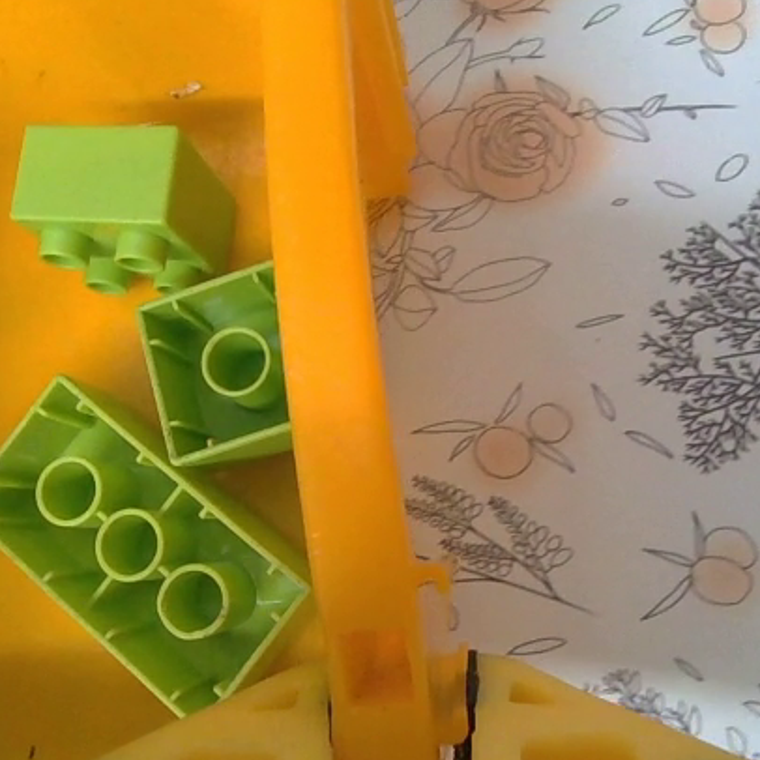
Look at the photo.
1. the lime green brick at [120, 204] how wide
4.2 cm
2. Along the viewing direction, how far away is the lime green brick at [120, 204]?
13.3 cm
